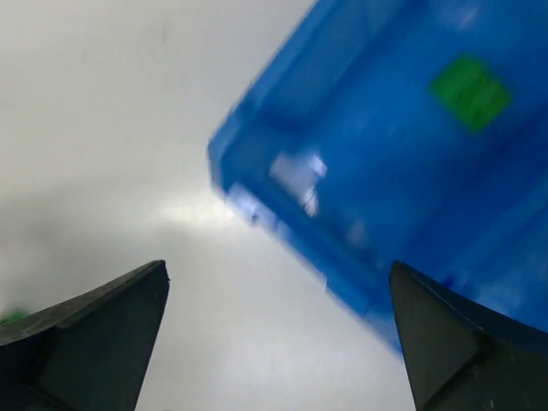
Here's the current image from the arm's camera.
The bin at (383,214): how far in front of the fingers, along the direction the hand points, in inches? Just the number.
4.8
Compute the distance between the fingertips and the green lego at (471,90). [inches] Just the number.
8.0
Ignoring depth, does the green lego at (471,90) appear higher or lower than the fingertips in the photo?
higher
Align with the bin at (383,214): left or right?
right
